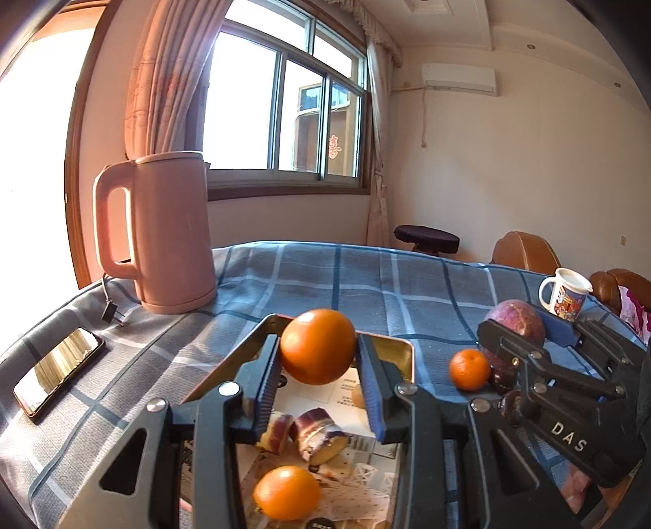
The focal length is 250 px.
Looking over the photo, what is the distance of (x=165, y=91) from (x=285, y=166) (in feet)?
3.213

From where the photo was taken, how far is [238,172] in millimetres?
1197

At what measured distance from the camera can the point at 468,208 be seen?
205.5 cm

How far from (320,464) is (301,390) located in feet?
0.259

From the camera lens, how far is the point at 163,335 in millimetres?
254

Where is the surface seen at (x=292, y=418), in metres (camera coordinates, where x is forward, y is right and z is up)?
(0.155, -0.018, -0.098)

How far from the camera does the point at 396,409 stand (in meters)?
0.071

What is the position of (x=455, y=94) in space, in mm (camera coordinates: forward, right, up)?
(1705, 1378, 1853)

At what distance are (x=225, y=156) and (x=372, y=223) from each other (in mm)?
1622

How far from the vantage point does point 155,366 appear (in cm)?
20.9

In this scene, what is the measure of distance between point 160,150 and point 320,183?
1212mm

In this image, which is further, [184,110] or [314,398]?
[184,110]

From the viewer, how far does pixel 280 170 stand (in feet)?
4.711

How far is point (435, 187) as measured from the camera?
7.203 feet

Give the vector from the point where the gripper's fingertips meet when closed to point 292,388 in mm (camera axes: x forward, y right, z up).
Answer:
(84, -24, -67)

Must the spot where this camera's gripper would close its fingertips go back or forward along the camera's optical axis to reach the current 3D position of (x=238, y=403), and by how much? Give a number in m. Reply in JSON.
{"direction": "back", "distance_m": 0.058}

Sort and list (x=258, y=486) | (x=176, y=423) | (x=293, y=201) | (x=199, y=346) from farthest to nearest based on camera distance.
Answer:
1. (x=293, y=201)
2. (x=199, y=346)
3. (x=258, y=486)
4. (x=176, y=423)

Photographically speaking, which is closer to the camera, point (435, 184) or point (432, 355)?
point (432, 355)

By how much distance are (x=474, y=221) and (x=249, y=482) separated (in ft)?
8.503

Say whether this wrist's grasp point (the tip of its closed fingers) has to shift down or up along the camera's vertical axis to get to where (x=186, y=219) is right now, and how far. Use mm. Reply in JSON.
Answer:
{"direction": "up", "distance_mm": 117}

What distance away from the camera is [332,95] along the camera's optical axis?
1.586m

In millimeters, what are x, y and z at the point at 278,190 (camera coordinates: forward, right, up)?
(1386, -234, 518)

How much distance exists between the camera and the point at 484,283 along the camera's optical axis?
404 mm

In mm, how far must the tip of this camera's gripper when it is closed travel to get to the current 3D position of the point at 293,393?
108

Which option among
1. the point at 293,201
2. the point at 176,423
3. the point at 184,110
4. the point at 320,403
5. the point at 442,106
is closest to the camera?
the point at 176,423

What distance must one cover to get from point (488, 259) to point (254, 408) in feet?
8.663
